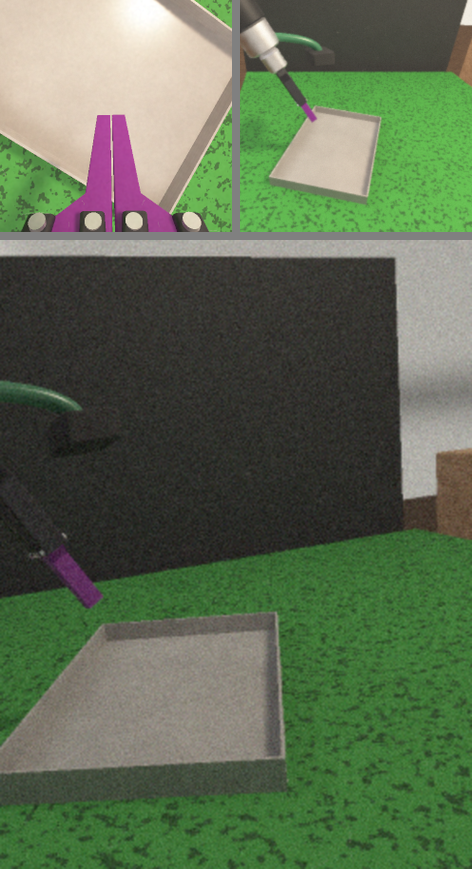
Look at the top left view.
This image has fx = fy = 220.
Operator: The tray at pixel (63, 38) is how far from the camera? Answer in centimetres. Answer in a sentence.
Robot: Along the camera's viewing axis, the tray at pixel (63, 38) is 19.0 cm out.
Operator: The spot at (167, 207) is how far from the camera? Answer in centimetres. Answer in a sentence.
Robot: Along the camera's viewing axis, the spot at (167, 207) is 21.3 cm out.
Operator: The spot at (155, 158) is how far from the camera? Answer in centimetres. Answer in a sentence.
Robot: Along the camera's viewing axis, the spot at (155, 158) is 22.1 cm out.
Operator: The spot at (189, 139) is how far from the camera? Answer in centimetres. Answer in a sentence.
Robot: Along the camera's viewing axis, the spot at (189, 139) is 22.7 cm out.
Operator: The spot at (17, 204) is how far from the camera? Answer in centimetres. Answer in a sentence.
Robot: Along the camera's viewing axis, the spot at (17, 204) is 20.2 cm out.
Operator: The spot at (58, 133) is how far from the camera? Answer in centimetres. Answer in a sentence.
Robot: Along the camera's viewing axis, the spot at (58, 133) is 19.9 cm out.
